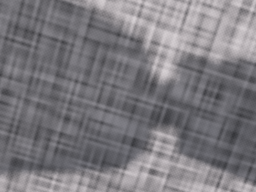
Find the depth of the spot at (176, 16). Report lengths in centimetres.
around 11.4 centimetres
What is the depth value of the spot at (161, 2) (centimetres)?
around 11.3 centimetres
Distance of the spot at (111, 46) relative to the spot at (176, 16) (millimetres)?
around 19 millimetres
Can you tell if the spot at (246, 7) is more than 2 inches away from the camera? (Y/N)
Y
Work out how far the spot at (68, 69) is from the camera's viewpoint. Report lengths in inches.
around 4.6 inches
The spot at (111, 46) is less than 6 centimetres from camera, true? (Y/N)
N
